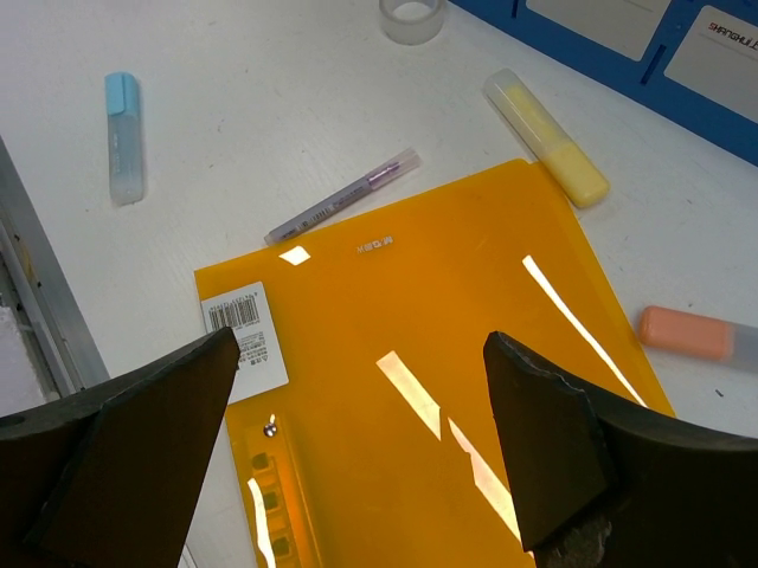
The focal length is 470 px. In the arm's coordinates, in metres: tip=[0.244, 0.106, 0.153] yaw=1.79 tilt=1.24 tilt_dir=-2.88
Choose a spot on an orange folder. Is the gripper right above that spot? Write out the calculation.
Orange folder: at (391, 308)
Spot straight below the gripper: (395, 395)
Gap right in the picture ≈ -0.002 m
Gap up in the picture ≈ 0.055 m
Picture right, in the arm's axes = (cos(yaw), sin(yaw)) = (cos(1.79), sin(1.79)) = (-0.217, 0.976)
Picture up, in the arm's axes = (-sin(yaw), cos(yaw)) = (-0.976, -0.217)
Move = gap right · picture right + gap up · picture up = -0.002 · (-0.217, 0.976) + 0.055 · (-0.976, -0.217) = (-0.053, -0.014) m
Target = tip + move = (0.244, 0.106) + (-0.053, -0.014) = (0.191, 0.092) m
Length of the move = √((-0.053)² + (-0.014)²) = 0.055 m
Lined up (within 0.02 m)? 0.055 ≥ 0.02, so no
